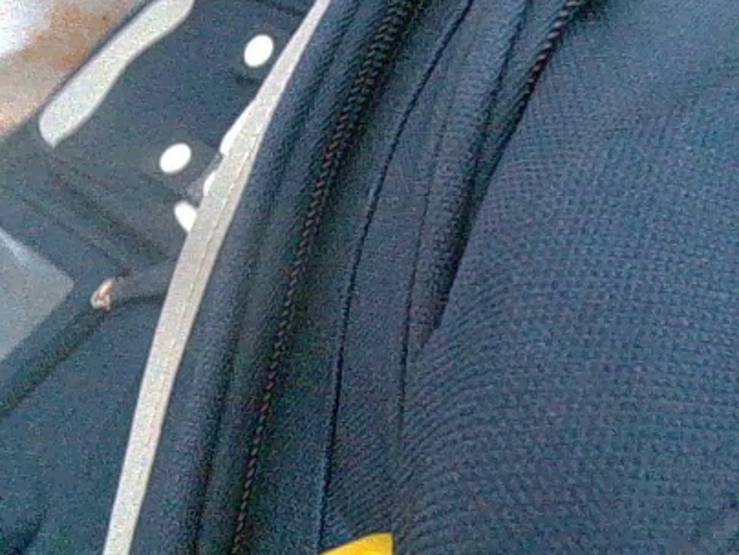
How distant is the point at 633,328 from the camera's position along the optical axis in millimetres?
71

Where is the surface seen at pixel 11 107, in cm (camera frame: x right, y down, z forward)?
(-20.6, -9.9, 43.1)

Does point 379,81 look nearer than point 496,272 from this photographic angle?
No

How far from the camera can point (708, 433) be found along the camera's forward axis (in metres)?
0.065

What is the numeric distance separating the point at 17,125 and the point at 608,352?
0.409 metres

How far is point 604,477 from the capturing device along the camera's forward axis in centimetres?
6.3

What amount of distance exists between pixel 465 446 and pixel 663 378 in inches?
0.80

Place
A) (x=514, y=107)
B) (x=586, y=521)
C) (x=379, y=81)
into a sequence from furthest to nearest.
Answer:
1. (x=379, y=81)
2. (x=514, y=107)
3. (x=586, y=521)

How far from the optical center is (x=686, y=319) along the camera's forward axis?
0.071 meters

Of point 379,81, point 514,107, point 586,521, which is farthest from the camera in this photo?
point 379,81

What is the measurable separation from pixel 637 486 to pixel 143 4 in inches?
16.10

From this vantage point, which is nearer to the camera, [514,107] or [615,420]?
[615,420]

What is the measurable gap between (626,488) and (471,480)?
14 mm

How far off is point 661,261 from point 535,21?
0.041 m

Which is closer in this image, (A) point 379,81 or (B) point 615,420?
(B) point 615,420

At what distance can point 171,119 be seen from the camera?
0.377 metres

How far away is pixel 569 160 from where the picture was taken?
0.275ft

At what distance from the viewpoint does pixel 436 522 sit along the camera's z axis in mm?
68

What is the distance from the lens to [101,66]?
39.5 cm

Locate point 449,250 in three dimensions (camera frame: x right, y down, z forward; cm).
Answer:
(1.0, -0.3, 9.0)

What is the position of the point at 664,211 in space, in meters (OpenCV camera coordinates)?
(0.033, -0.007, 0.078)

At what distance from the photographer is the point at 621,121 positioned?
0.283 ft

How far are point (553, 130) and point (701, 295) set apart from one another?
0.090 ft
